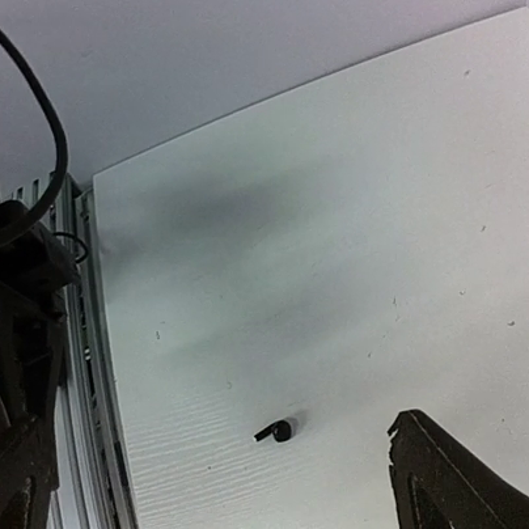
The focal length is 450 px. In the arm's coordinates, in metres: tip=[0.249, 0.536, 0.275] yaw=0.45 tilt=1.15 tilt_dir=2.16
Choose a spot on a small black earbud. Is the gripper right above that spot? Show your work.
Small black earbud: pixel (280, 430)
Going straight down, the gripper lands at: (325, 492)
Offset right in the picture ≈ -0.031 m
Offset up in the picture ≈ 0.055 m
Picture right, in the arm's axes = (cos(yaw), sin(yaw)) = (cos(0.45), sin(0.45)) = (0.900, 0.435)
Picture up, in the arm's axes = (-sin(yaw), cos(yaw)) = (-0.435, 0.900)
Move = offset right × picture right + offset up × picture up = -0.031 × (0.900, 0.435) + 0.055 × (-0.435, 0.900) = (-0.052, 0.036) m
New position = tip + move = (0.249, 0.536) + (-0.052, 0.036) = (0.197, 0.572) m
Length of the move = √((-0.052)² + 0.036²) = 0.063 m
Lined up (within 0.02 m)? 0.063 ≥ 0.02, so no
